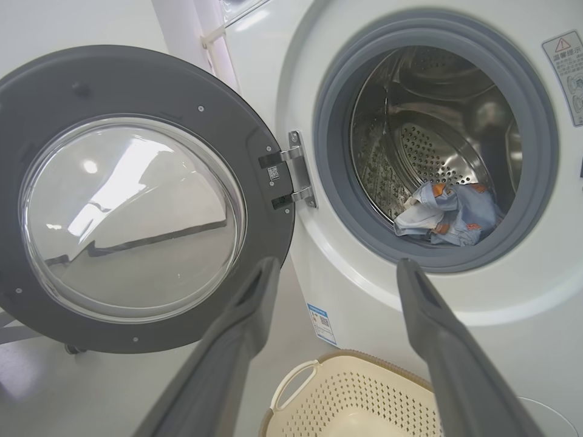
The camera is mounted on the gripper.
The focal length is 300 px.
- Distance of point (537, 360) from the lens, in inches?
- approximately 12.5 in
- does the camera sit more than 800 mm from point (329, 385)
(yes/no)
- no
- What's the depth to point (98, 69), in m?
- approximately 0.381 m
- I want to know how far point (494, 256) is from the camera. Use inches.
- approximately 12.9 in
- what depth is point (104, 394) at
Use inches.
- approximately 31.3 in
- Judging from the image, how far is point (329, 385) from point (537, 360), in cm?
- approximately 32.1 cm
